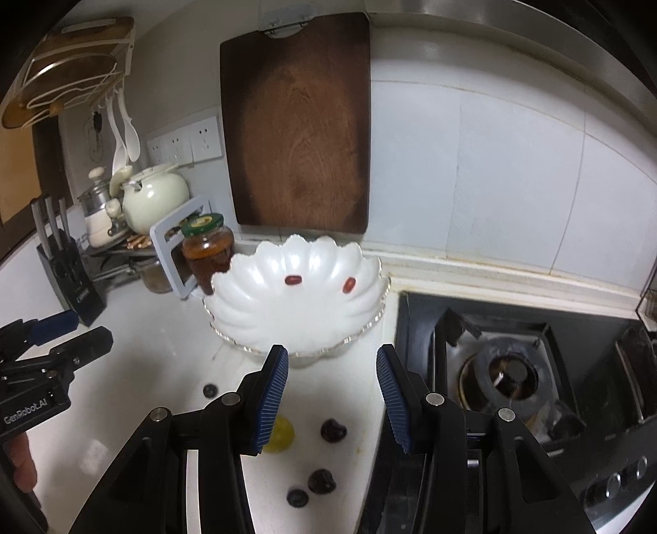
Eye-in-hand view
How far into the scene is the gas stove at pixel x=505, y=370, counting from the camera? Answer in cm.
About 24.1 centimeters
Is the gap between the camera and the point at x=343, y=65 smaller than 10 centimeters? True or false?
False
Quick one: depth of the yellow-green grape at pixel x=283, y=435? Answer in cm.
About 22.4 centimeters
